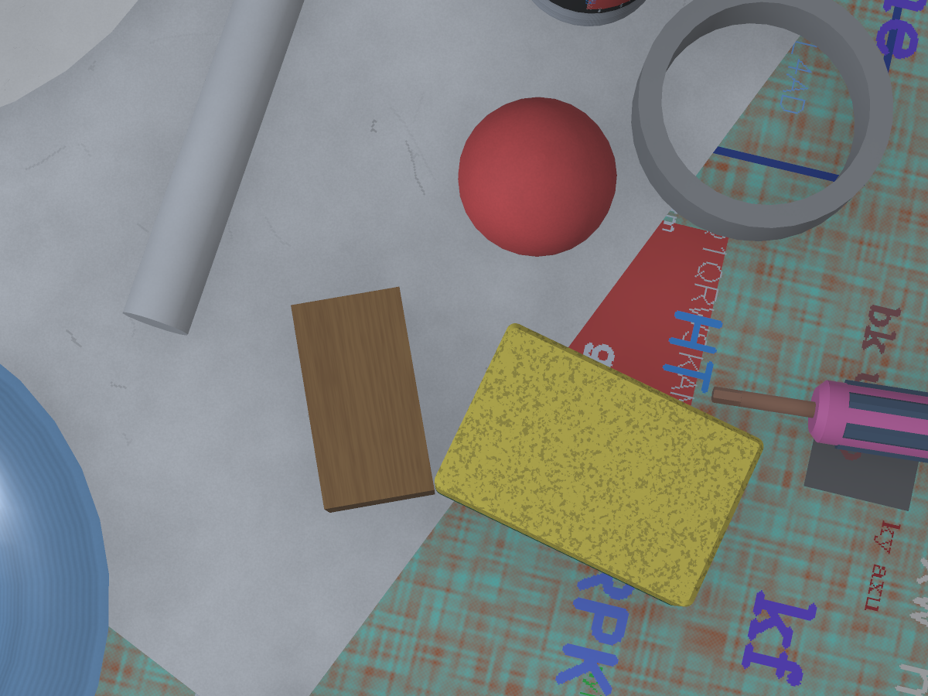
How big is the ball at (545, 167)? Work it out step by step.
Actual size ≈ 5.5 cm
Edge pixels: (481, 232), (593, 120)
Size in the image = sqrt((593 - 481)^2 + (232 - 120)^2) = 158 px
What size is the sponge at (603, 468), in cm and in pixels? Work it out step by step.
Actual size ≈ 9.8 cm
Edge pixels: (470, 405), (727, 527)
Size in the image = sqrt((727 - 470)^2 + (527 - 405)^2) = 284 px
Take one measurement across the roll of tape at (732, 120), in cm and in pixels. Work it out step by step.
Actual size ≈ 9.4 cm
Edge pixels: (631, 120), (892, 120)
Size in the image = 892 - 631 = 261 px
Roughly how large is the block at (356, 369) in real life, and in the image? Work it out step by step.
Actual size ≈ 7.4 cm
Edge pixels: (344, 296), (380, 504)
Size in the image = sqrt((380 - 344)^2 + (504 - 296)^2) = 211 px
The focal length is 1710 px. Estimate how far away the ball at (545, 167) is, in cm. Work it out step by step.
Distance = focal length * actual size / size in the image = 1710 * 5.5 / 158 = 59.5 cm
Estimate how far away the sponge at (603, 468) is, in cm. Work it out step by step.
Distance = focal length * actual size / size in the image = 1710 * 9.8 / 284 = 59.0 cm
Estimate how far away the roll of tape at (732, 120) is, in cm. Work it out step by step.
Distance = focal length * actual size / size in the image = 1710 * 9.4 / 261 = 61.6 cm
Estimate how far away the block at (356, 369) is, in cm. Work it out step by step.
Distance = focal length * actual size / size in the image = 1710 * 7.4 / 211 = 60.0 cm
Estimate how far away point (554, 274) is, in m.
0.635
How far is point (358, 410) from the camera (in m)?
0.598
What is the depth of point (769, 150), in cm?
64.3
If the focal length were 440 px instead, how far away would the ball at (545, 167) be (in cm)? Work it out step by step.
Distance = focal length * actual size / size in the image = 440 * 5.5 / 158 = 15.3 cm
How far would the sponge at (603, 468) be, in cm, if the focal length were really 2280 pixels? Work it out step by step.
Distance = focal length * actual size / size in the image = 2280 * 9.8 / 284 = 78.7 cm
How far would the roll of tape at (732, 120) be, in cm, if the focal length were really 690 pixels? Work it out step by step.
Distance = focal length * actual size / size in the image = 690 * 9.4 / 261 = 24.9 cm
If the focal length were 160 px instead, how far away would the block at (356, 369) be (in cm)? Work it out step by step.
Distance = focal length * actual size / size in the image = 160 * 7.4 / 211 = 5.6 cm
